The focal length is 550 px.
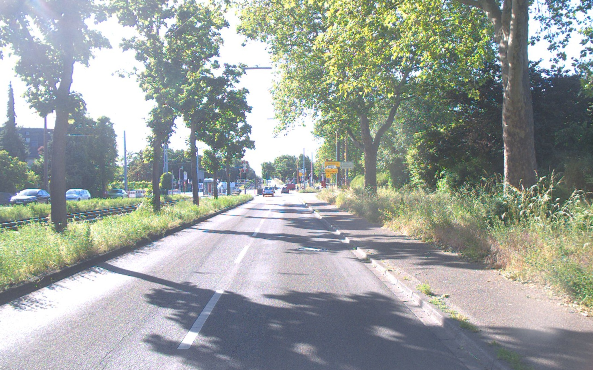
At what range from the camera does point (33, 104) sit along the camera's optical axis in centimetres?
1224

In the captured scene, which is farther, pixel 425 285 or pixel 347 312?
pixel 425 285

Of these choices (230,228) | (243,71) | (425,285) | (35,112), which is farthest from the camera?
(243,71)

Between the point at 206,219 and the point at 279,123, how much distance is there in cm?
1180

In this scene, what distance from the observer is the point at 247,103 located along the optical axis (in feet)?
111

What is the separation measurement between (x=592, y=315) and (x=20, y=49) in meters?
10.8

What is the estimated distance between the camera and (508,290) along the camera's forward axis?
24.3 ft

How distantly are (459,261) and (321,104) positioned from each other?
80.9 ft

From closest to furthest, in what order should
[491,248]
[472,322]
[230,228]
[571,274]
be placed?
1. [472,322]
2. [571,274]
3. [491,248]
4. [230,228]

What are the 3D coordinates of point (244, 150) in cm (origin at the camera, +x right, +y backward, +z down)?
(-510, -5431, -321)

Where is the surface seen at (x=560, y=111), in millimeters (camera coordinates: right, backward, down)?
(11250, -23422, -2964)

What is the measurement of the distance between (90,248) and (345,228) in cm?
942

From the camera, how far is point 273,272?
9651mm

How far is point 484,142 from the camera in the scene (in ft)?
85.0

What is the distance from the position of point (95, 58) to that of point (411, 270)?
10384 millimetres

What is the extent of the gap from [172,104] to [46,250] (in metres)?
12.5

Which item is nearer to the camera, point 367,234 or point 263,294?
point 263,294

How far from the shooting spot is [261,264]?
10.6 metres

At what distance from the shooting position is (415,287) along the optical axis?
7.90 m

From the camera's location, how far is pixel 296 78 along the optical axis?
34.9m

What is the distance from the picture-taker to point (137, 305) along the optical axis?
23.2 ft

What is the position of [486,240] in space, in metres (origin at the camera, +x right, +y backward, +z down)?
(3.56, -10.31, 0.99)

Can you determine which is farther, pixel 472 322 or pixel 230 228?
pixel 230 228
